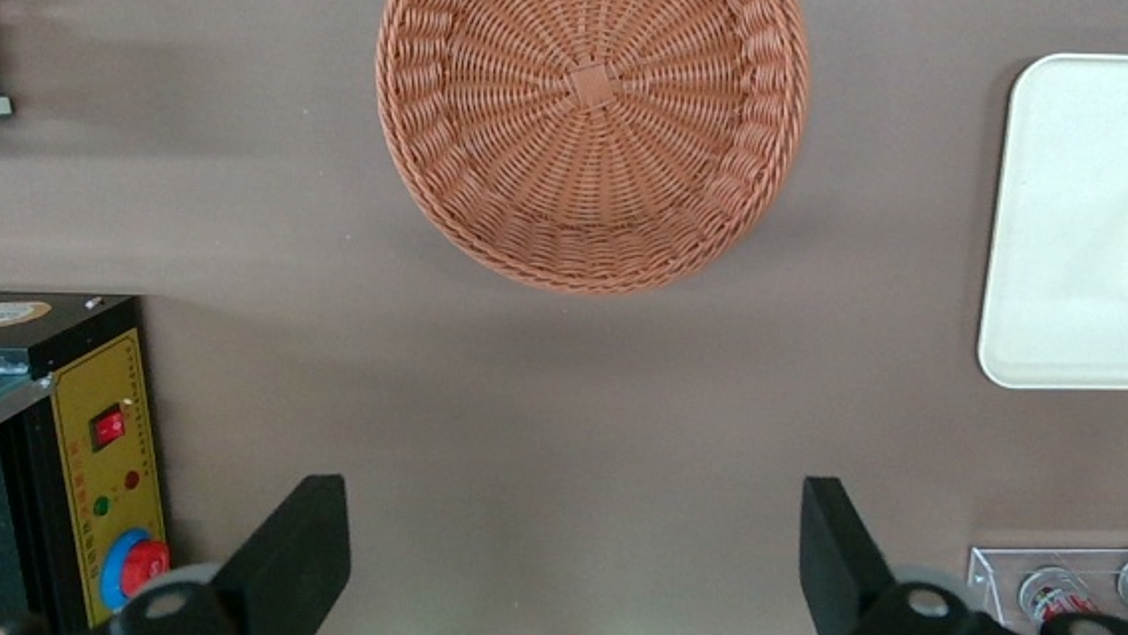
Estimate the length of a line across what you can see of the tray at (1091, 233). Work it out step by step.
Actual span ≈ 27.1 cm
Edges: (1124, 56), (1124, 389)
Span in the image = 389 − 56 = 333 px
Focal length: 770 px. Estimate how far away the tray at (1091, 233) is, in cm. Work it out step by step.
Distance = focal length × actual span ÷ span in the image = 770 × 27.1 ÷ 333 = 62.7 cm
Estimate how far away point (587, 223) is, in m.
0.586
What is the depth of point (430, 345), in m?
0.626
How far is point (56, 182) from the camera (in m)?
0.591
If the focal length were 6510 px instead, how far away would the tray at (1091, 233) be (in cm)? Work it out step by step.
Distance = focal length × actual span ÷ span in the image = 6510 × 27.1 ÷ 333 = 529.8 cm
